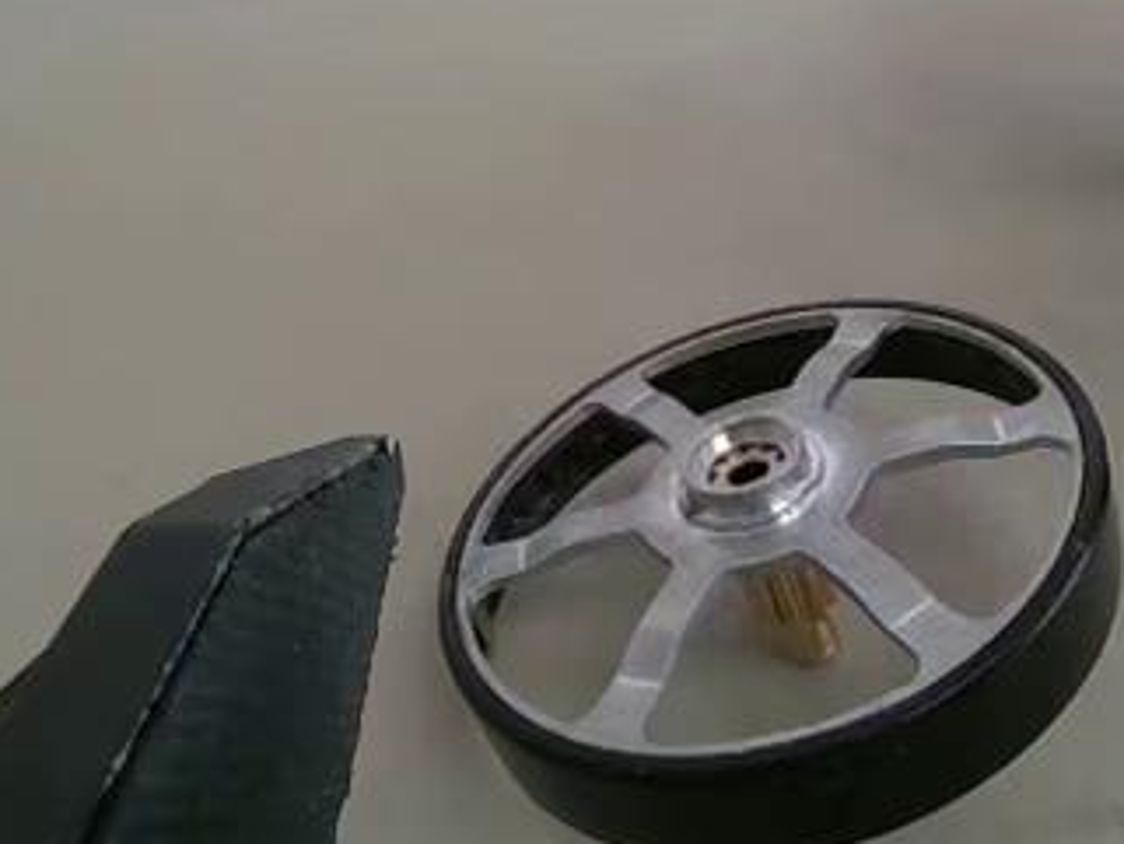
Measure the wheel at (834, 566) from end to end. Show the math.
Actual size ~ 7.5 cm
Endpoints: (465, 690), (1109, 475)
Apparent size = sqrt((1109 - 465)**2 + (690 - 475)**2) = 679 px
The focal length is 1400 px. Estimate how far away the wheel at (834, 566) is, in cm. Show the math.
Depth = focal length * actual size / apparent size = 1400 * 7.5 / 679 = 15.5 cm
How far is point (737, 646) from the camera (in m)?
0.180
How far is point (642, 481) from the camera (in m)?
0.180
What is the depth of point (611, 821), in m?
0.143
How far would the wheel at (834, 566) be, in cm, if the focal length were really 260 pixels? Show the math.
Depth = focal length * actual size / apparent size = 260 * 7.5 / 679 = 2.9 cm
